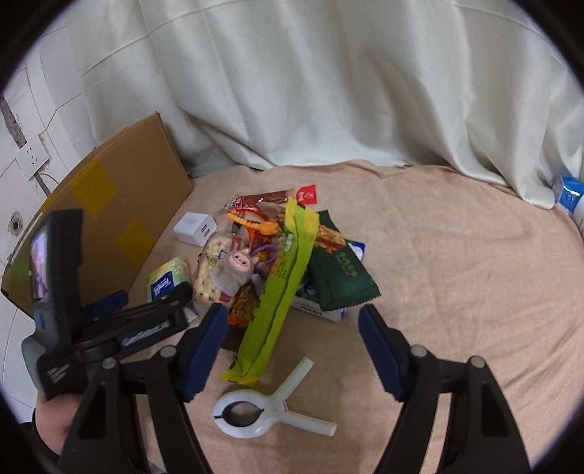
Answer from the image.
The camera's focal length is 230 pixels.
**Question:** Which one is closer up, the cardboard box at (120, 219) or the dark green packet at (339, 270)?
**Answer:** The dark green packet

**Question:** Which one is more distant from the lens: the white clip at (266, 412) or the tan cloth at (438, 274)?
**Answer:** The tan cloth

**Question:** I need the actual distance from the cardboard box at (120, 219) to the tan cloth at (438, 274), not the on-screen one. Report lengths in inches.
**Answer:** 14.2 in

